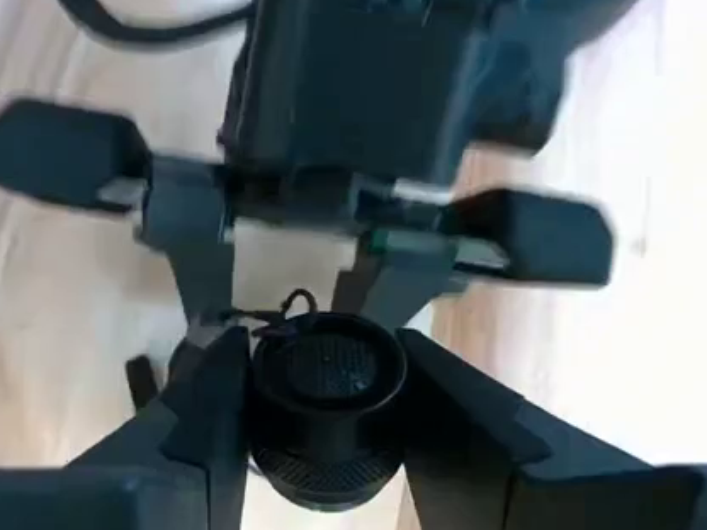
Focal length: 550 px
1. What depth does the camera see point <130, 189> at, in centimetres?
Point <130, 189> appears at a camera distance of 15 cm.
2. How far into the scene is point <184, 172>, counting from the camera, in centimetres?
The camera sees point <184, 172> at a depth of 15 cm.
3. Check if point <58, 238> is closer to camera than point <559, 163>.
Yes
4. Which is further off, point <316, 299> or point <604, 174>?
Ranking point <316, 299> and point <604, 174> by depth, the farther comes out as point <604, 174>.
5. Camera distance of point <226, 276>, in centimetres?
From the lens, point <226, 276> is about 16 cm away.
